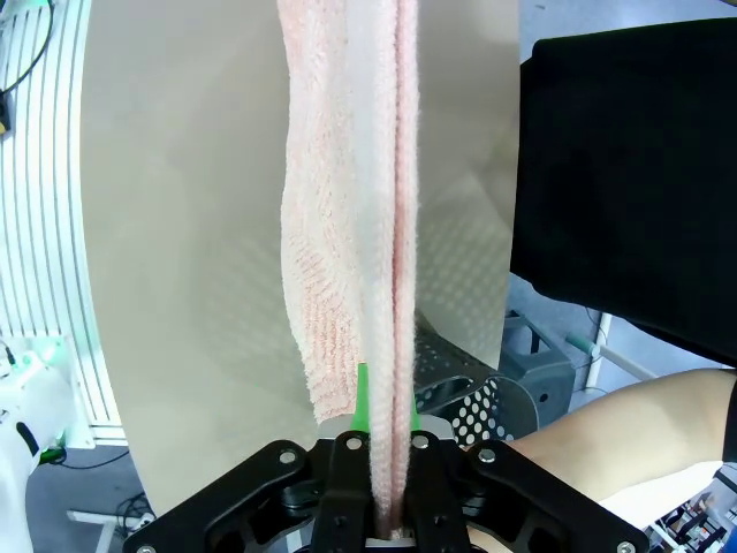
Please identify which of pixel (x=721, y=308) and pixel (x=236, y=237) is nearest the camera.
pixel (x=721, y=308)
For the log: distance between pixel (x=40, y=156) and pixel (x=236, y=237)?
16.3 inches
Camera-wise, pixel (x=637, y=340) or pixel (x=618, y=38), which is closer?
pixel (x=618, y=38)
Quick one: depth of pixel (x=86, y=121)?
16.2 inches
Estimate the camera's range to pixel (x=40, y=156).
20.3 inches
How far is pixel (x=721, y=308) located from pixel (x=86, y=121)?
29.4 inches
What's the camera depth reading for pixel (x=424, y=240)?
22.3 inches
